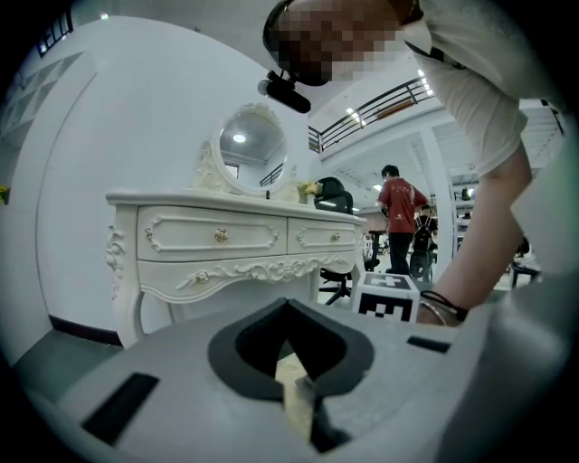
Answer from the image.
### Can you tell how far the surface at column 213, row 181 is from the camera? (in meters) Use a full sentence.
The range from the camera to the surface at column 213, row 181 is 0.637 m.

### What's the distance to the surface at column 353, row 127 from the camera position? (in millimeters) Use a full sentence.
In camera coordinates, the surface at column 353, row 127 has a depth of 2646 mm.

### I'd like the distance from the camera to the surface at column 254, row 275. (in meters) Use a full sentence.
Relative to the camera, the surface at column 254, row 275 sits at a depth of 0.355 m.

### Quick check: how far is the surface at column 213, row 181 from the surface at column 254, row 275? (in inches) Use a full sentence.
The surface at column 254, row 275 lies at a distance from the surface at column 213, row 181 of about 22.2 in.

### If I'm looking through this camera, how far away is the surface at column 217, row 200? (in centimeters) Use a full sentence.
In this image, the depth of the surface at column 217, row 200 is roughly 28.9 cm.

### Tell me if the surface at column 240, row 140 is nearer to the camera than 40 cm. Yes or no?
no

